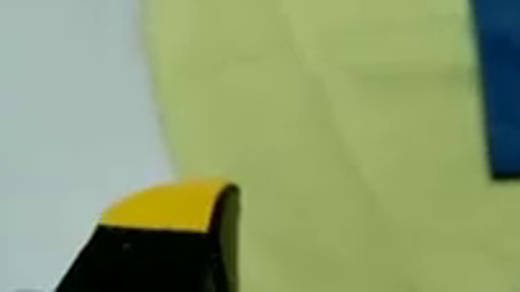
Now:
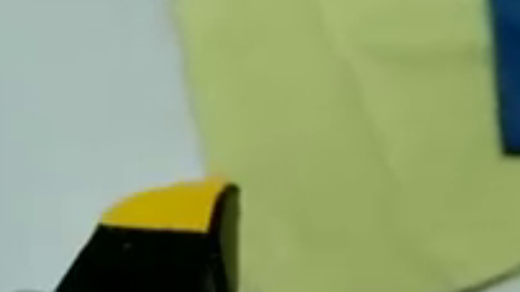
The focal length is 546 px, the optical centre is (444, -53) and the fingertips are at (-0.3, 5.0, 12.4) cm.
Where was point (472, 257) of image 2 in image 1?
[461, 289]
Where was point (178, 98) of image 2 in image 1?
[151, 122]
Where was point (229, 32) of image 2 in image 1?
[200, 52]
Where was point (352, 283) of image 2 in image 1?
out of view
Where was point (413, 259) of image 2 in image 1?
out of view
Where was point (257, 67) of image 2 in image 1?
[232, 91]
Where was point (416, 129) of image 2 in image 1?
[399, 153]
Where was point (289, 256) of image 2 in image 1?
[272, 286]
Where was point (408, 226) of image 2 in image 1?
[395, 258]
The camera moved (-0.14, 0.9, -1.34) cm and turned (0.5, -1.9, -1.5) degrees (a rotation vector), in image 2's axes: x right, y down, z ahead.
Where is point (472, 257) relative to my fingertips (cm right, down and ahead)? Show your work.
In image 1: (461, 289)
Lens distortion: too large to triangulate
Depth by eye ≈ 18.9 cm
Right of the camera ≈ 1.1 cm
Down from the camera ≈ 12.1 cm
From the fingertips = (right, down, depth) − fingertips = (1.1, 12.1, 18.9) − (-0.3, 5.0, 12.4) = (1.4, 7.1, 6.5) cm
Between the fingers? no
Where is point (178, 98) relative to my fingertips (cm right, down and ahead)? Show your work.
In image 1: (151, 122)
Lens distortion: too large to triangulate
Depth by eye ≈ 22.2 cm
Right of the camera ≈ -12.2 cm
Down from the camera ≈ 6.9 cm
From the fingertips = (right, down, depth) − fingertips = (-12.2, 6.9, 22.2) − (-0.3, 5.0, 12.4) = (-11.9, 1.9, 9.8) cm
Between the fingers? no
